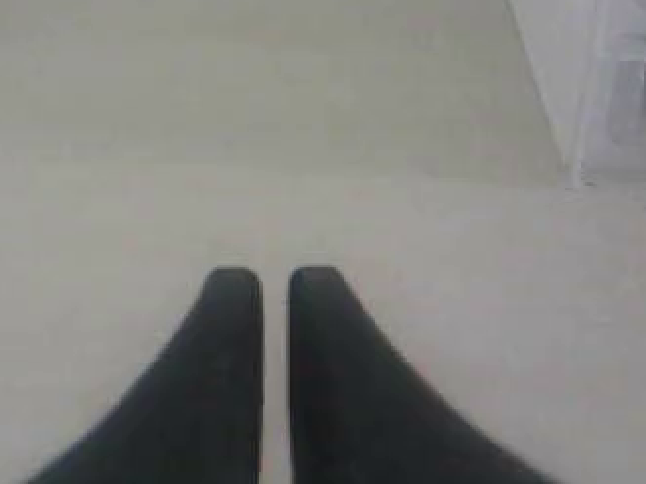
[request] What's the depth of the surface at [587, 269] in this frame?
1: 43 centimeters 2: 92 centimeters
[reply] 1
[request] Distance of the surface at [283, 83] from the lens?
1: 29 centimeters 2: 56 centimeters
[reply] 2
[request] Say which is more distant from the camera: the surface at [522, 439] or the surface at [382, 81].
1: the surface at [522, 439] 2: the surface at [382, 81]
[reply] 2
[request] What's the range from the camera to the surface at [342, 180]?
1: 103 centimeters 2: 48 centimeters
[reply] 2
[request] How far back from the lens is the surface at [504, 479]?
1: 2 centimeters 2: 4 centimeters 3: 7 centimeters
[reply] 3
